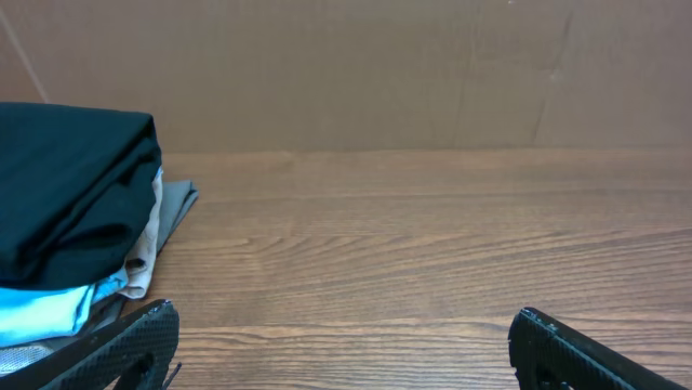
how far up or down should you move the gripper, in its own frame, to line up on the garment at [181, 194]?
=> down by 4.6 inches
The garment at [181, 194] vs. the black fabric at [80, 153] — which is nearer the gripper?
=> black fabric
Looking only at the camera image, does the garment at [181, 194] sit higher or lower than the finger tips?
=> higher
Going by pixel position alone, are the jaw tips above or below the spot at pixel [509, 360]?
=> above
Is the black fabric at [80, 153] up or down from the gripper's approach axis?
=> down
